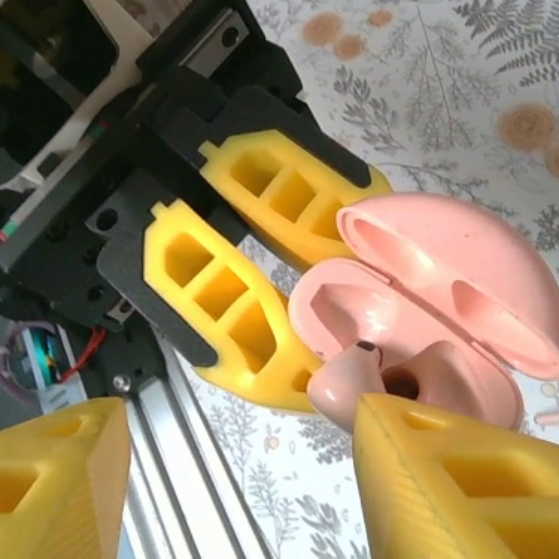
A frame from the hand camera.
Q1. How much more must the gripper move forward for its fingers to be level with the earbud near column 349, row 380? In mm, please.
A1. 9mm.

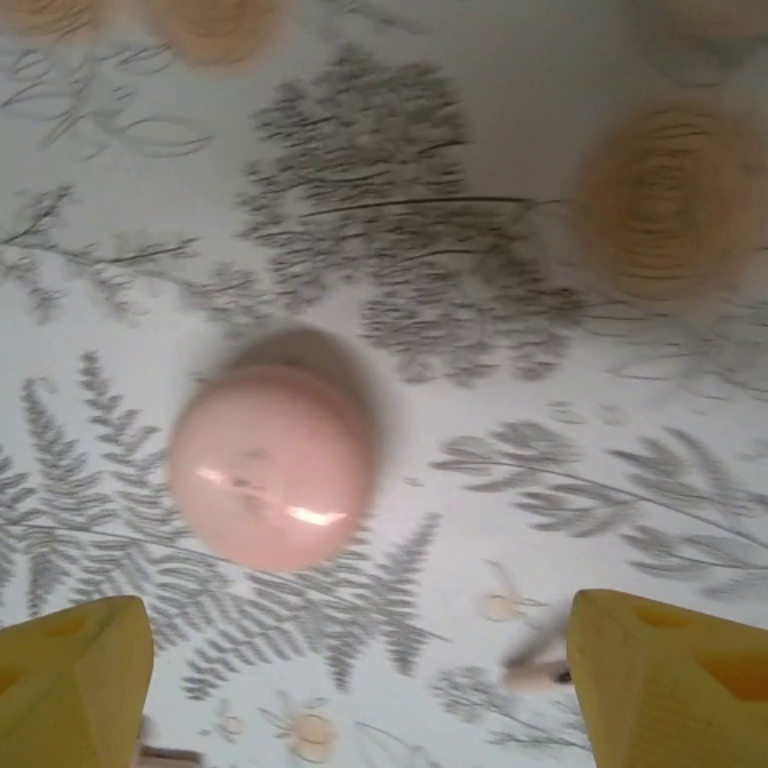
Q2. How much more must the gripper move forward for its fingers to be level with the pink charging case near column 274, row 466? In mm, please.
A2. 48mm.

